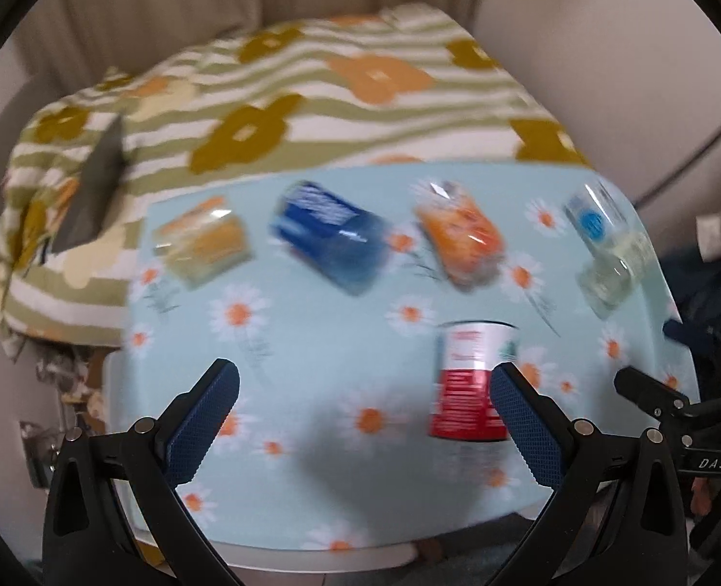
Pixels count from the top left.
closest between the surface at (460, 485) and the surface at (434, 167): the surface at (460, 485)
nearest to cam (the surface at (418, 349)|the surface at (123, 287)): the surface at (418, 349)
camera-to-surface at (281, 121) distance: 57 cm
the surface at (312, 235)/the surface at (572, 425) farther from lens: the surface at (312, 235)
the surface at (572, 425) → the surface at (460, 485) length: 20 cm
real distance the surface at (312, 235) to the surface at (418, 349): 13 cm
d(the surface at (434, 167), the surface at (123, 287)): 66 cm
